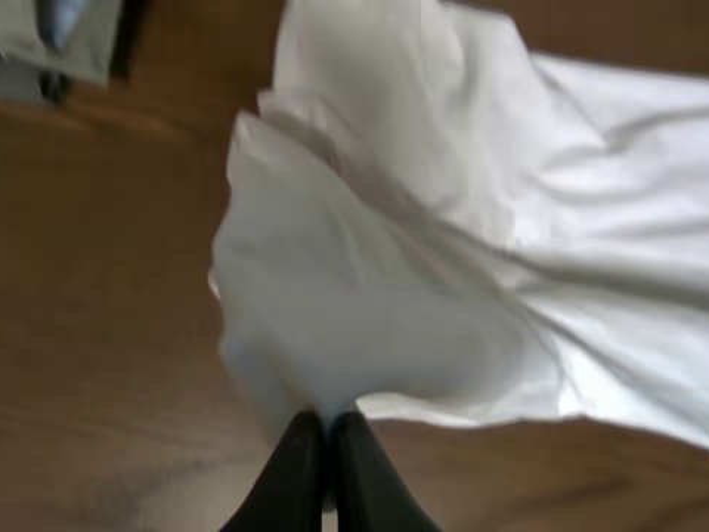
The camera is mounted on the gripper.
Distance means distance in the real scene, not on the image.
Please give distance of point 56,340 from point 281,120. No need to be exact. Around 184 mm, point to point.
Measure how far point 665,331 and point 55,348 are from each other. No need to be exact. It's about 358 mm.
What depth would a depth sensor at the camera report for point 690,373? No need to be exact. 293 mm.
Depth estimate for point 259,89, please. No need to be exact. Approximately 301 mm.
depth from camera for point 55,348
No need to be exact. Point 55,348 sits about 266 mm away.
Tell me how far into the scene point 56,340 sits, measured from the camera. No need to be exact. It's roughly 266 mm from the lens.
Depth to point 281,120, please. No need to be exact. About 289 mm.
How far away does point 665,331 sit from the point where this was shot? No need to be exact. Estimated at 292 mm.
